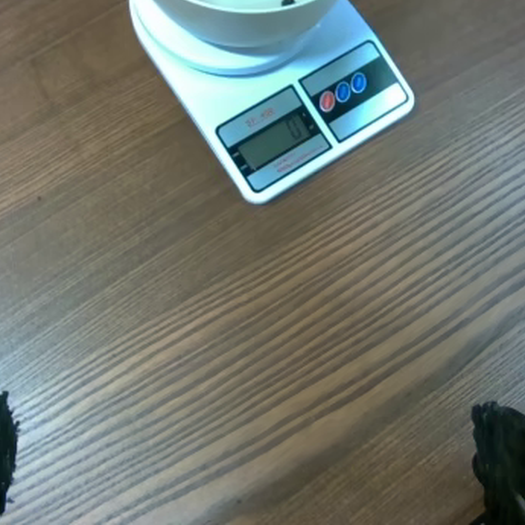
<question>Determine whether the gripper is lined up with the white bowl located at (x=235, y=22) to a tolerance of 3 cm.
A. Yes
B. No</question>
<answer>B. No</answer>
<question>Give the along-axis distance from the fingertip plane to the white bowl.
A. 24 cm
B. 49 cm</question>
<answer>A. 24 cm</answer>
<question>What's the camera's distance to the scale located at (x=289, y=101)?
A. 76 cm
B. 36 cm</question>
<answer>B. 36 cm</answer>
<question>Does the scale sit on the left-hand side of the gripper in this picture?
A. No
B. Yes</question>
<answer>A. No</answer>
